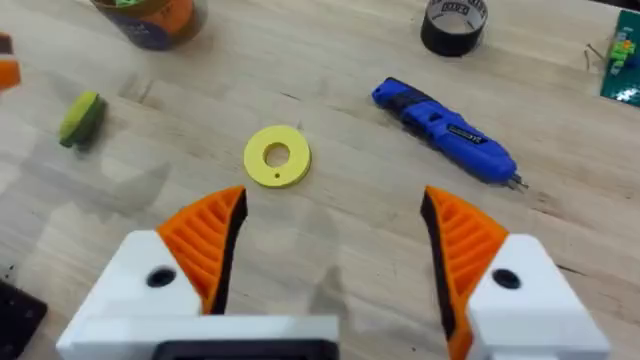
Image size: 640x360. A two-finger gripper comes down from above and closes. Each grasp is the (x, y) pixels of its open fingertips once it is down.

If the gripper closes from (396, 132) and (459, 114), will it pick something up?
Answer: Yes

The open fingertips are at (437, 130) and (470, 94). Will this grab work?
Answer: No

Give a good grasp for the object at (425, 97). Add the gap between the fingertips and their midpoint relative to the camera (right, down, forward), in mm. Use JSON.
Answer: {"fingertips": [[412, 148], [460, 109]], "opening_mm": 89, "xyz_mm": [153, -62, 495]}

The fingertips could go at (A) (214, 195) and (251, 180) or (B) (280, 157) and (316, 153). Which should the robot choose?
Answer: B

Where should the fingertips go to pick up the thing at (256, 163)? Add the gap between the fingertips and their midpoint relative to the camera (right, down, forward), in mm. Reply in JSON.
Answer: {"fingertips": [[242, 175], [277, 159]], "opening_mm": 53, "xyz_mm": [-88, -10, 501]}

